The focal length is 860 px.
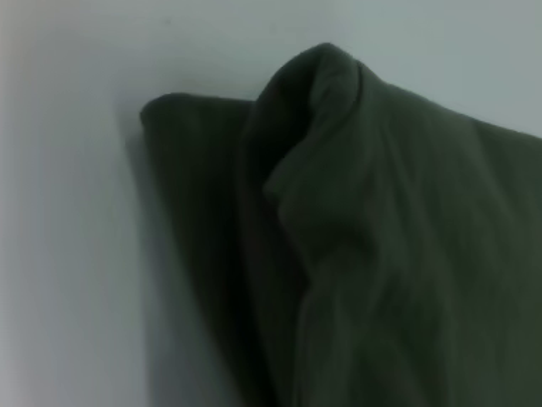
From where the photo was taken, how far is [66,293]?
0.589 feet

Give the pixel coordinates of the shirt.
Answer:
[490,329]

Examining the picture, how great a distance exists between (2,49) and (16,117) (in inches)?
0.64

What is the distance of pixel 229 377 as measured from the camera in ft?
0.652

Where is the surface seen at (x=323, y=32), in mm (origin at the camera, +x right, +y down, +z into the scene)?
(16, -52, 264)

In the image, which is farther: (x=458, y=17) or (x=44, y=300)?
(x=458, y=17)

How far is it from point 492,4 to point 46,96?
0.200 metres

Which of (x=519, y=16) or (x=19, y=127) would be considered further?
(x=519, y=16)

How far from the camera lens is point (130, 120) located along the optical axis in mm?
206

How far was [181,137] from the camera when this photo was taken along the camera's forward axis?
0.207m

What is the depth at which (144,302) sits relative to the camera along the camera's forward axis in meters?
0.191

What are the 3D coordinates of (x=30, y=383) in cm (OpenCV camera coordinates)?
(-4.7, 3.5, 16.8)

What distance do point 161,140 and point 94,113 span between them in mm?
17

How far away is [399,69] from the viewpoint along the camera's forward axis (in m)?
0.281

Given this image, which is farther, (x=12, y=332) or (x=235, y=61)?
(x=235, y=61)

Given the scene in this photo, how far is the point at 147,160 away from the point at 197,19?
48 millimetres

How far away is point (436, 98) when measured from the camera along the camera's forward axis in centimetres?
28.7

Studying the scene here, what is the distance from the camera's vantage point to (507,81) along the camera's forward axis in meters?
0.320
